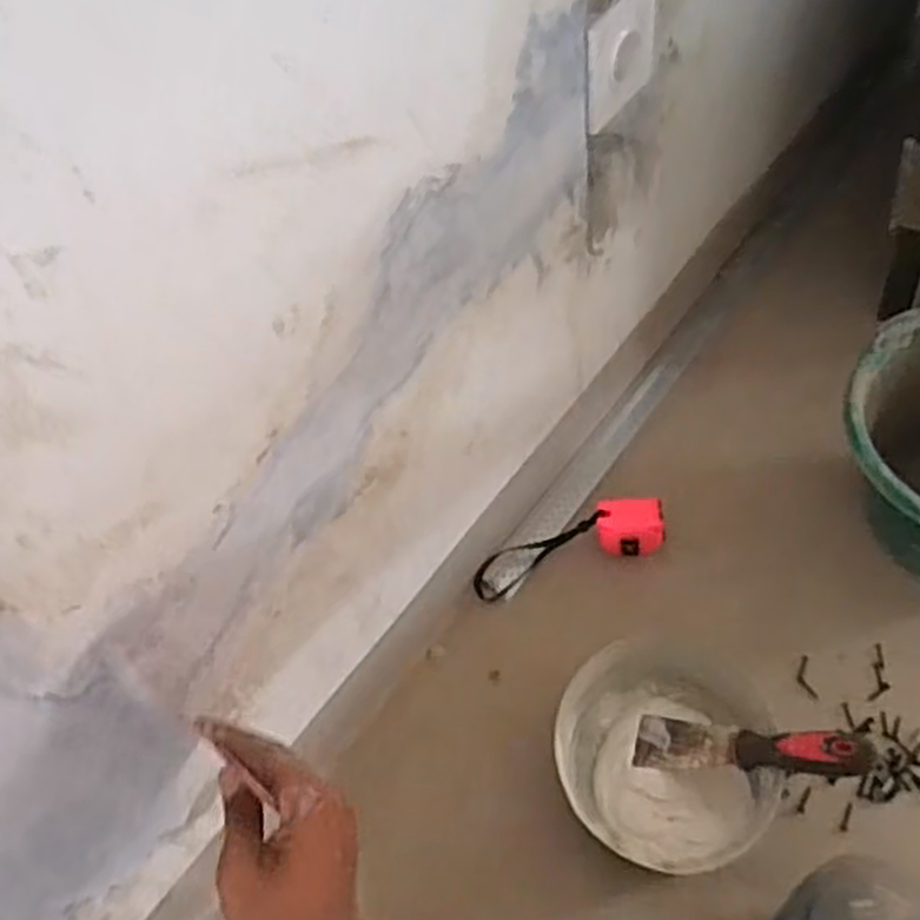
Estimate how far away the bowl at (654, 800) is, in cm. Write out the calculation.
Endpoints: (667, 647), (669, 875)
True size ≈ 20.5 cm
Size in the image = sqrt((669 - 667)^2 + (875 - 647)^2) = 228 px
Focal length ≈ 900 px
Depth = focal length * true size / size in the image = 900 * 20.5 / 228 = 80.9 cm
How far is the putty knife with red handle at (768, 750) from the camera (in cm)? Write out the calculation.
Endpoints: (635, 741), (876, 760)
True size ≈ 20.4 cm
Size in the image = sqrt((876 - 635)^2 + (760 - 741)^2) = 242 px
Depth = focal length * true size / size in the image = 900 * 20.4 / 242 = 75.9 cm
